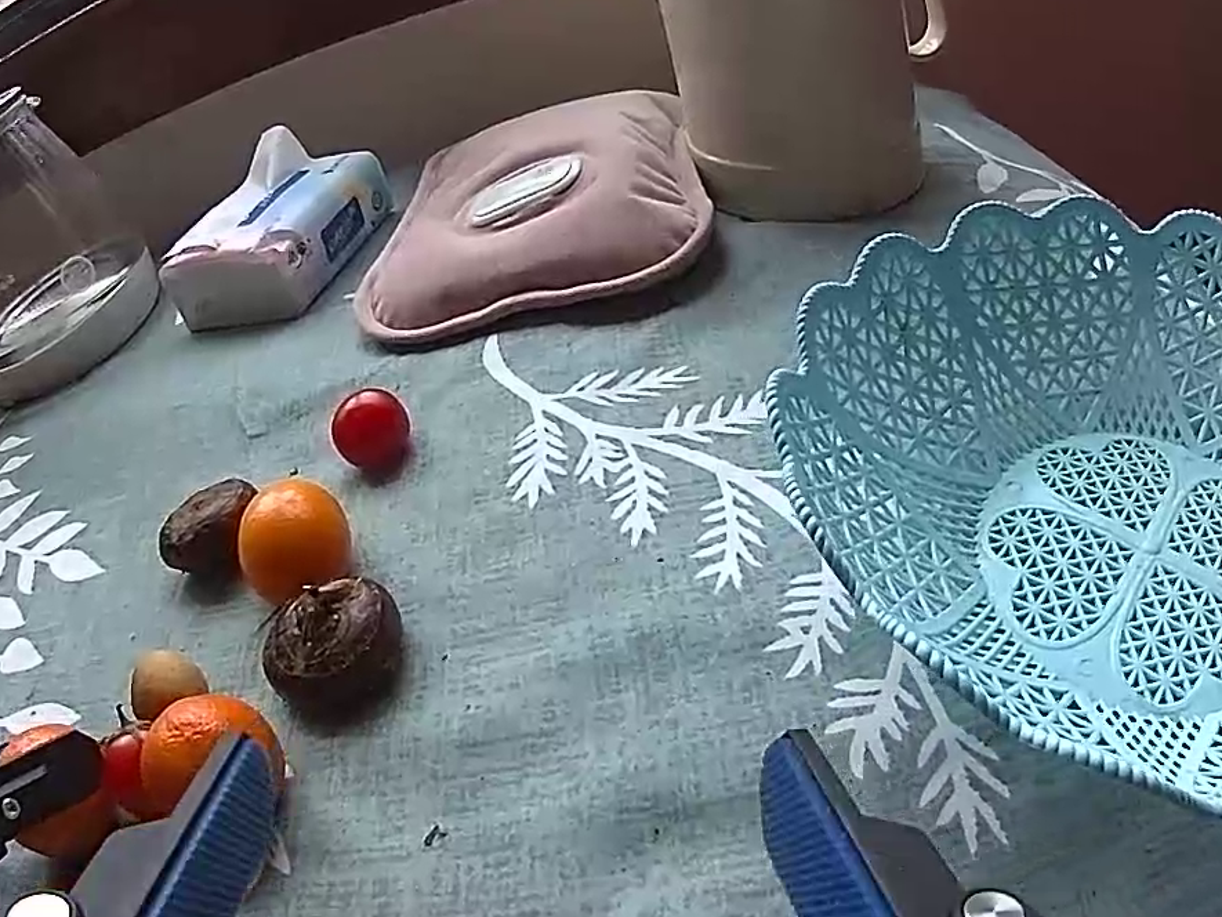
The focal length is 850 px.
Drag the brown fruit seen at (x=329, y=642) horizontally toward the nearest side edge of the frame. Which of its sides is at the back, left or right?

Right.

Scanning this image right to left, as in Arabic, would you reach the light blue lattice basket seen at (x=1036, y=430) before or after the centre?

Before.

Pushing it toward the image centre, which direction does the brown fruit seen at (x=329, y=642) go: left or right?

Right.

